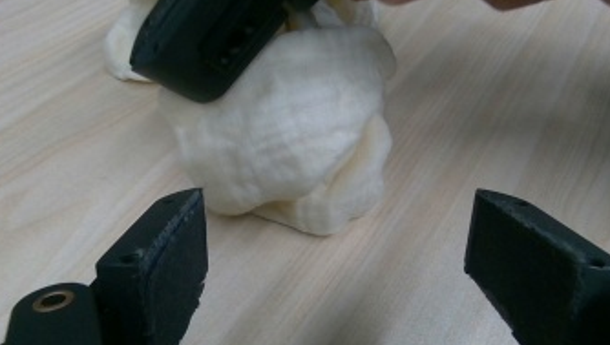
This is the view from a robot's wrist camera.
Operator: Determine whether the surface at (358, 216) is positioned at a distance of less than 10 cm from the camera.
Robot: No.
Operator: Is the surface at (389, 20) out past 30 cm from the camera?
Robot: No.
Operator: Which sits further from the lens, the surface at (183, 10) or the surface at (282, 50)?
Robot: The surface at (282, 50).
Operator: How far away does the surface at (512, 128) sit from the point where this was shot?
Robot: 18.5 cm.
